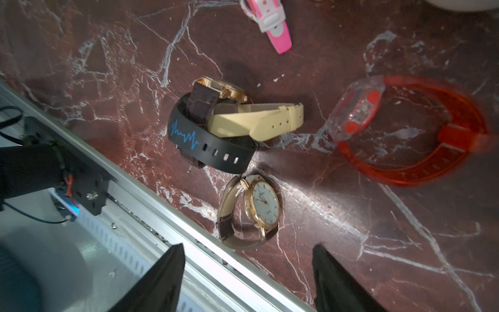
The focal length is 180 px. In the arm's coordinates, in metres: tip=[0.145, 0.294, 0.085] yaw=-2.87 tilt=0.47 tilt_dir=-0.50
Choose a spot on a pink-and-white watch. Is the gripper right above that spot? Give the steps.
Pink-and-white watch: at (264, 11)
Spot straight below the gripper: (267, 213)
Error right in the picture ≈ -0.004 m
Error up in the picture ≈ 0.134 m
Picture right, in the arm's axes = (cos(yaw), sin(yaw)) = (cos(-2.87), sin(-2.87)) = (-0.963, -0.268)
Picture up, in the arm's axes = (-sin(yaw), cos(yaw)) = (0.268, -0.963)
Move = error right * picture right + error up * picture up = -0.004 * (-0.963, -0.268) + 0.134 * (0.268, -0.963) = (0.040, -0.128) m
Target = tip + move = (0.145, 0.294) + (0.040, -0.128) = (0.185, 0.166) m
Distance to move = sqrt(0.040^2 + (-0.128)^2) = 0.134 m
Lined up (within 0.02 m)? 0.134 >= 0.02, so no
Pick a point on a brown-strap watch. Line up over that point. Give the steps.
Brown-strap watch: at (262, 208)
Spot straight below the gripper: (267, 213)
Error right in the picture ≈ -0.005 m
Error up in the picture ≈ 0.001 m
Picture right, in the arm's axes = (cos(yaw), sin(yaw)) = (cos(-2.87), sin(-2.87)) = (-0.963, -0.268)
Picture up, in the arm's axes = (-sin(yaw), cos(yaw)) = (0.268, -0.963)
Move = error right * picture right + error up * picture up = -0.005 * (-0.963, -0.268) + 0.001 * (0.268, -0.963) = (0.005, 0.000) m
Target = tip + move = (0.145, 0.294) + (0.005, 0.000) = (0.150, 0.294) m
Distance to move = sqrt(0.005^2 + 0.000^2) = 0.005 m
Lined up to begin with (within 0.02 m)? 0.005 < 0.02, so yes
